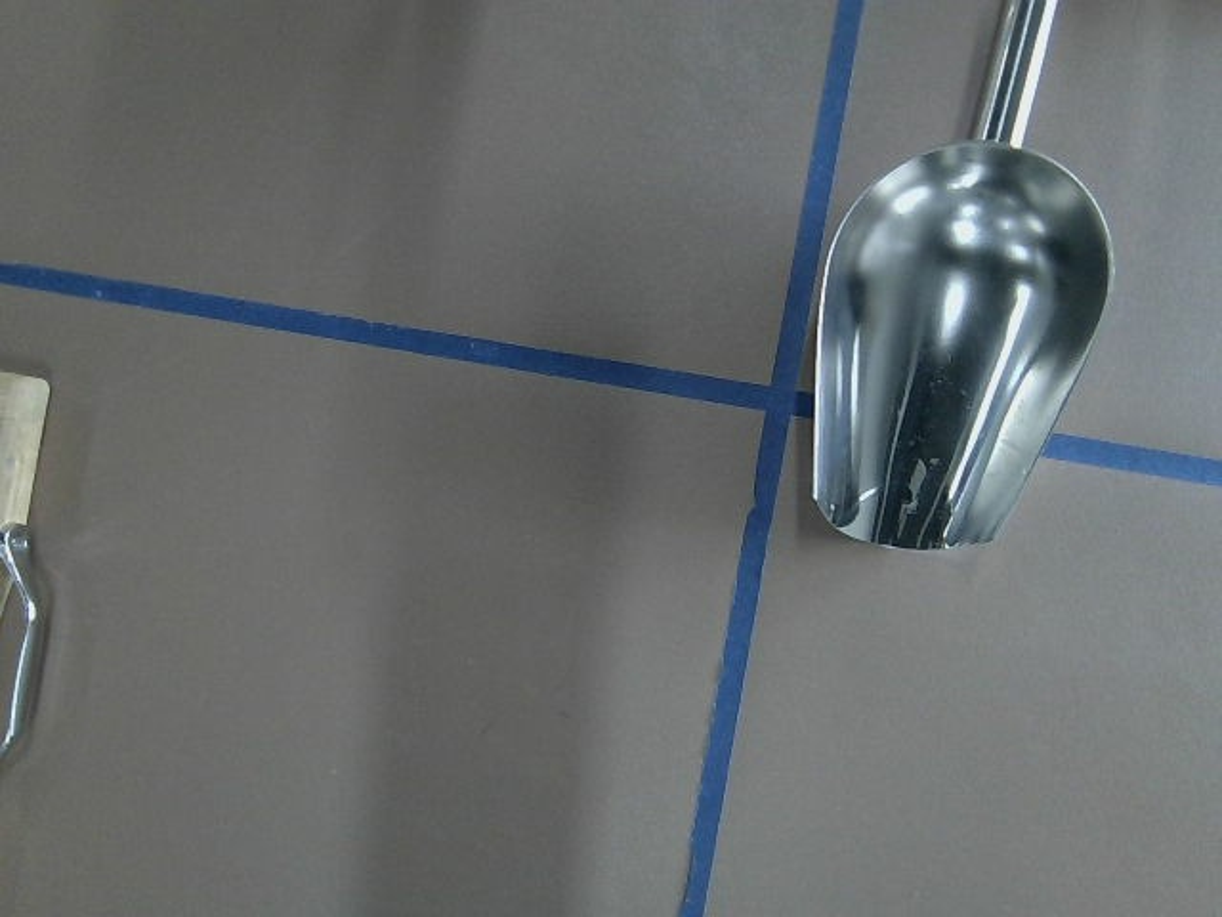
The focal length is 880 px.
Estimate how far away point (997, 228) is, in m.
0.310
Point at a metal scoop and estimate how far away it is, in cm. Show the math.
Position in the image: (955, 342)
Edges: (839, 225), (1099, 325)
Apparent size = sqrt((1099 - 839)**2 + (325 - 225)**2) = 279 px
Real size ~ 9.7 cm
Depth = focal length * real size / apparent size = 880 * 9.7 / 279 = 30.6 cm
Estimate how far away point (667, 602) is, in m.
0.353
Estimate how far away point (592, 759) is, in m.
0.353
